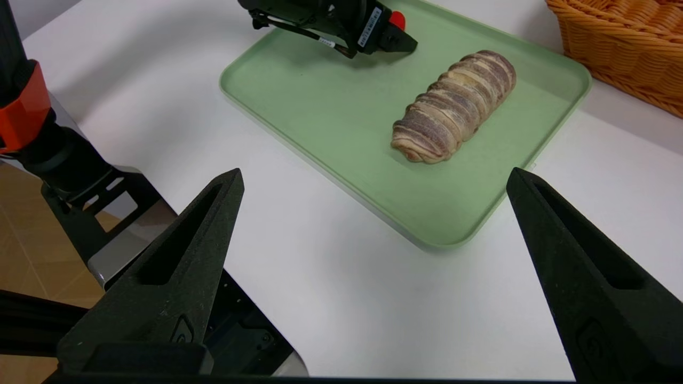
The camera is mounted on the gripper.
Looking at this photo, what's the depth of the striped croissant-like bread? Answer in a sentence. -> The scene depth at the striped croissant-like bread is 13.1 inches.
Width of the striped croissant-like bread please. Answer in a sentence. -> The striped croissant-like bread is roughly 2.6 inches across.
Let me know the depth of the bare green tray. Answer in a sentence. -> From the lens, the bare green tray is about 16.6 inches away.
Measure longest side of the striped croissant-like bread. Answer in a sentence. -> From one end to the other, the striped croissant-like bread is roughly 5.8 inches.
